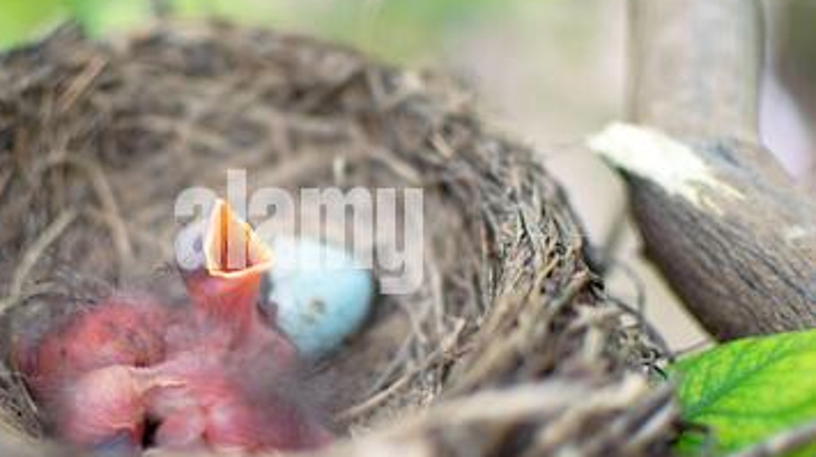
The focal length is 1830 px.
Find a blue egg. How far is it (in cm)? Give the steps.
Position in the image: (318, 295)
Opposite edges: (288, 237), (341, 343)
Size in the image = √((341 - 288)² + (343 - 237)²) = 119 px
Actual size ≈ 2.3 cm
Depth = focal length · actual size / size in the image = 1830 · 2.3 / 119 = 35.4 cm
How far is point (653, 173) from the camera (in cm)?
31.4
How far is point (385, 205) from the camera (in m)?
0.380
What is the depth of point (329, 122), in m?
0.387
